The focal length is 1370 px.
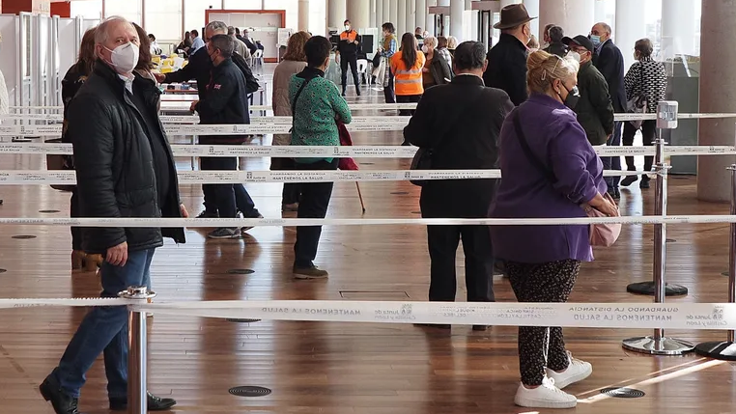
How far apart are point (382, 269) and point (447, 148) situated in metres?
2.56

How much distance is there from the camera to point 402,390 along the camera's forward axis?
6.12m

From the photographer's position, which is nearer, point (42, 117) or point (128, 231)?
point (128, 231)

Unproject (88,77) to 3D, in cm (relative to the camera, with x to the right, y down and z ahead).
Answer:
(-107, -49, 518)

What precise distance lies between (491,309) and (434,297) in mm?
3685

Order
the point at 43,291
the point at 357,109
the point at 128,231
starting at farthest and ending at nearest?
the point at 357,109 → the point at 43,291 → the point at 128,231

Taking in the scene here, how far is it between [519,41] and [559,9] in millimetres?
11202

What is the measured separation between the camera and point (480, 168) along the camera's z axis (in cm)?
701

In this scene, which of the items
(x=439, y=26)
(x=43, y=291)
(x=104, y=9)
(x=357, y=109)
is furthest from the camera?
(x=104, y=9)

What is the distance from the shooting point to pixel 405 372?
644 cm

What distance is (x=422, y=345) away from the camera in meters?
7.02

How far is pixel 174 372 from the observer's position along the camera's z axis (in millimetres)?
6347

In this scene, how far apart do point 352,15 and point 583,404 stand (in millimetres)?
40135

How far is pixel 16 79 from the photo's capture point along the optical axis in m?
19.2

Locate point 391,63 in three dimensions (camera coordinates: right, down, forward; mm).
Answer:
(356, -2202, 21051)

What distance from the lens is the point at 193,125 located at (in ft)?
35.7

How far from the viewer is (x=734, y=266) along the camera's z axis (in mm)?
7169

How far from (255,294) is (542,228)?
3.01m

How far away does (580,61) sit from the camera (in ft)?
36.3

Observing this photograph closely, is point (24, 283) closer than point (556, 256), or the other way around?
point (556, 256)

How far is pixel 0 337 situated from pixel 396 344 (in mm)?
2001

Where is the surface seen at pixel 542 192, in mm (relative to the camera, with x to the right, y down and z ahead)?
(722, -65, 5864)
